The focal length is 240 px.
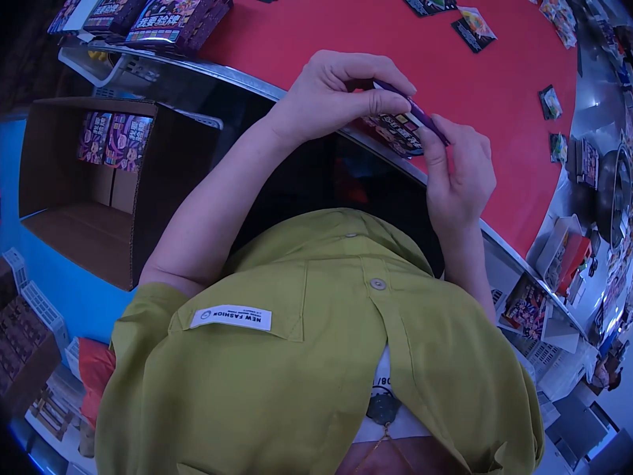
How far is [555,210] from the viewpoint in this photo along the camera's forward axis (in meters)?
0.32

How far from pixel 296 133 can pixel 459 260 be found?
19.9cm

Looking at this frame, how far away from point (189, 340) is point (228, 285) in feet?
0.16

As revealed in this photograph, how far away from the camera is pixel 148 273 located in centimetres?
21.4

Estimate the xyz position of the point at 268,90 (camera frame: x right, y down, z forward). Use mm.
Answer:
(-56, -164, 234)

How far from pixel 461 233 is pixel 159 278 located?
0.966 feet

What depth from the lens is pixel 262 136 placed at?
0.627 feet

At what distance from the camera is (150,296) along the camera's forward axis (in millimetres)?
183

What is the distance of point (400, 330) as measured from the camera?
15.8cm

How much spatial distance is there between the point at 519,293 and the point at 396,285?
984 mm

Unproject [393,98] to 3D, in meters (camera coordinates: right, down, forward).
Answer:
(0.058, -0.107, 0.158)

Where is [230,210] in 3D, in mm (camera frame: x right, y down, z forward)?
(-81, -25, 218)

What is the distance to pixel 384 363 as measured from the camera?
5.96 inches

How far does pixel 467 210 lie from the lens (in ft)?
0.56

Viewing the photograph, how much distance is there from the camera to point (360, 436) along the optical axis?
0.11 meters

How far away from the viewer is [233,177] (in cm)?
20.4

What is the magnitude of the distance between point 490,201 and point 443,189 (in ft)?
0.82
